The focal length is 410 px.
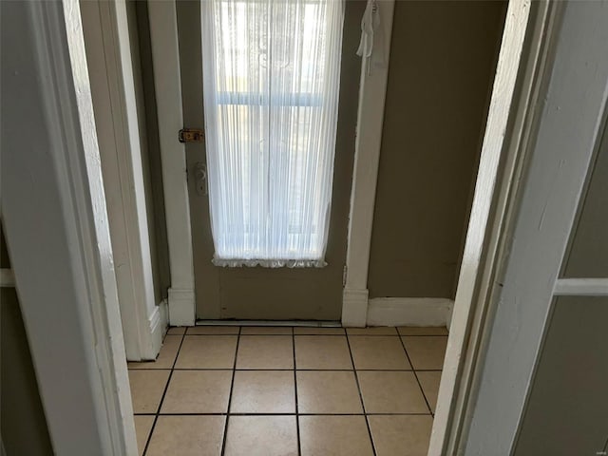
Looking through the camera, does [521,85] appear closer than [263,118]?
Yes

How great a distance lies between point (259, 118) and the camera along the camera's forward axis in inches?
73.5

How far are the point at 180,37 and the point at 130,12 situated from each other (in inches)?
8.4

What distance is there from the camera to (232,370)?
193 cm

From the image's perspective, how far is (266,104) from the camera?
6.06ft

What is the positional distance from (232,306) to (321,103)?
118cm

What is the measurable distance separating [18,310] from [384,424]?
55.1 inches

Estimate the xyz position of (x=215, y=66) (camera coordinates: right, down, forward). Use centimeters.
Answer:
(-39, -71, 180)

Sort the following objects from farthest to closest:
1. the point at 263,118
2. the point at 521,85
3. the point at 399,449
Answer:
the point at 263,118 → the point at 399,449 → the point at 521,85

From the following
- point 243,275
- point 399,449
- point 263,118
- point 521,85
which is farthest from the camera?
point 243,275

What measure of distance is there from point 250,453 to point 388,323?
109 cm

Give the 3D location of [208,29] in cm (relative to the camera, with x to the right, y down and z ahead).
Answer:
(-41, -85, 175)

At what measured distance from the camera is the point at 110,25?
1.49 meters

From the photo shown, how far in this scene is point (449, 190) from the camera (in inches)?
81.7

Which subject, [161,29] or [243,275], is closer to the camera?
[161,29]

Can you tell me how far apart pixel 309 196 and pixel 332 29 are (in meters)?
0.75

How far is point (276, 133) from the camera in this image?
1895 millimetres

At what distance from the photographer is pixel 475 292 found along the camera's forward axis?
82 centimetres

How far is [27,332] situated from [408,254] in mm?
1783

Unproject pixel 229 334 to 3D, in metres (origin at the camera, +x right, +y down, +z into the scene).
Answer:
(-0.40, 0.57, 2.20)

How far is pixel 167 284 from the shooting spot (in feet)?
7.11

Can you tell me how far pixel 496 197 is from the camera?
744 millimetres

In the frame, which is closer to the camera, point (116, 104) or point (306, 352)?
point (116, 104)
